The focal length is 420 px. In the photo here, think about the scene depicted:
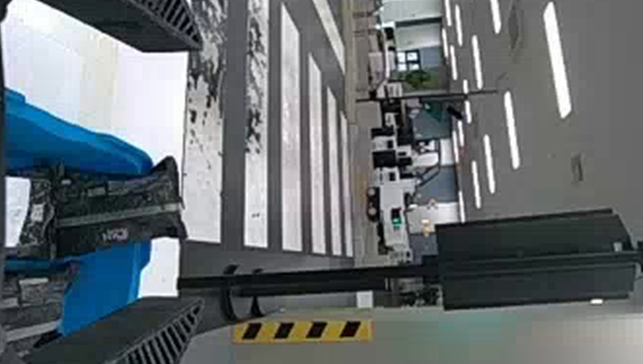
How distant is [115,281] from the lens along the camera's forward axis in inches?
17.60

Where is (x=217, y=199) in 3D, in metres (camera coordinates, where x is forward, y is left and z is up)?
(2.418, 0.574, -0.097)

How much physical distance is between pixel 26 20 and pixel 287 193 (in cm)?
320.0

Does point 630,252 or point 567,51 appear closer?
point 630,252

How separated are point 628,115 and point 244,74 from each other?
283.6cm

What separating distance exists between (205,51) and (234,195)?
85.5cm

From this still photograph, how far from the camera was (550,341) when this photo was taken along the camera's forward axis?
205.3 cm

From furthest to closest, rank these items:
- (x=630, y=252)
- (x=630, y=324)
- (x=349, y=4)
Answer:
(x=349, y=4), (x=630, y=324), (x=630, y=252)

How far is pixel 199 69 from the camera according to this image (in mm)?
2316

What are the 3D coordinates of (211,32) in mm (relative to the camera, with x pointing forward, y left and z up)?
(2477, 630, 867)

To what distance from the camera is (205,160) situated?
2315mm

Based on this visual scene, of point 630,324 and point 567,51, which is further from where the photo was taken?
point 567,51

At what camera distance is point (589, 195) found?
382.9 cm

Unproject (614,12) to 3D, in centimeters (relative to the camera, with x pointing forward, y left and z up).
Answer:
(304.4, -227.7, 132.1)

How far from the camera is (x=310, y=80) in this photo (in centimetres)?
465.6

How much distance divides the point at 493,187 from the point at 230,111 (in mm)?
7229

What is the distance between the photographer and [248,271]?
277.8 centimetres

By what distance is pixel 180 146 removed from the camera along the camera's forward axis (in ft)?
2.24

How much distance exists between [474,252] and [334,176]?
4.03 m

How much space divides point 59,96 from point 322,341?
212.5 cm

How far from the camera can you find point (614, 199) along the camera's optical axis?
129.41 inches

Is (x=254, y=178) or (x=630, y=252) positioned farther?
(x=254, y=178)

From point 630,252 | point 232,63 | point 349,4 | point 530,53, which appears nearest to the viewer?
point 630,252
